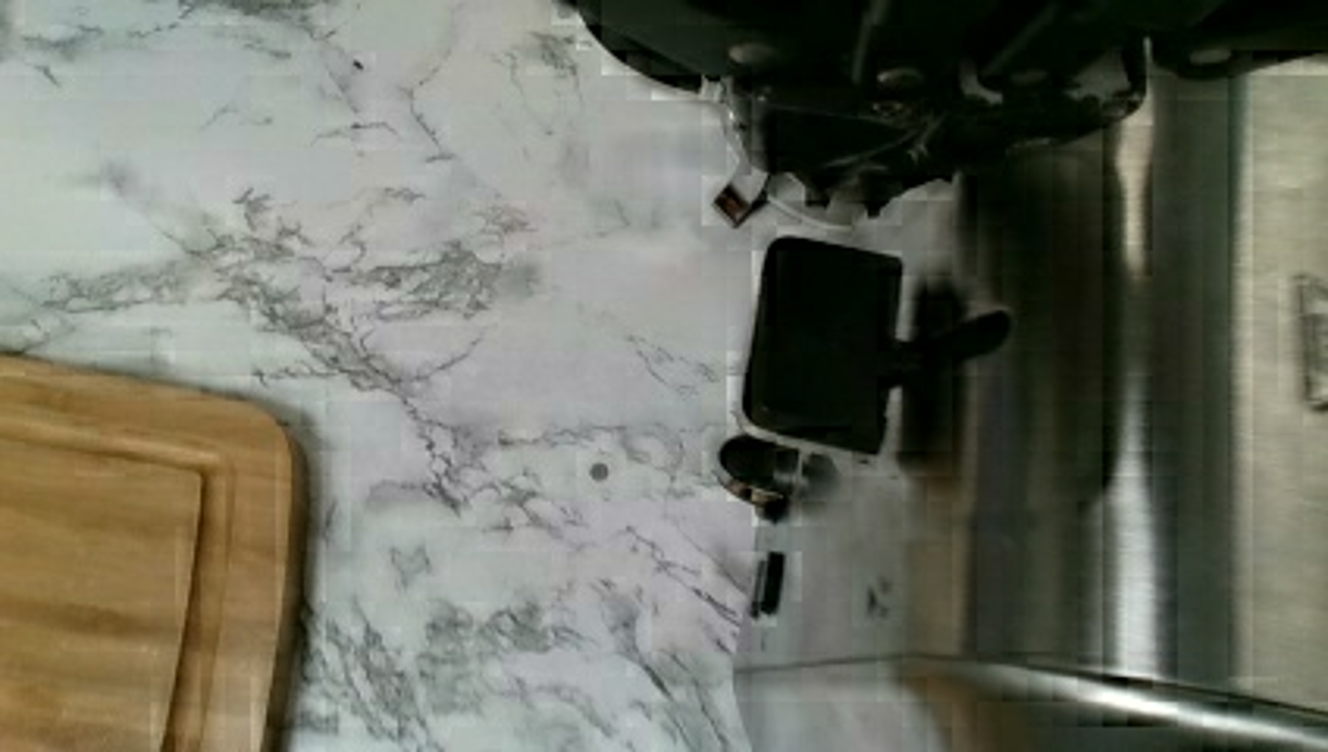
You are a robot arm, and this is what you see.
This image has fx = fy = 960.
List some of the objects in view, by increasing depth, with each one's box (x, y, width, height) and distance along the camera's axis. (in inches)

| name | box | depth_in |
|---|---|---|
| metal sink | [858, 63, 470, 686] | 5.6 |
| wooden cutting board | [0, 357, 304, 395] | 10.9 |

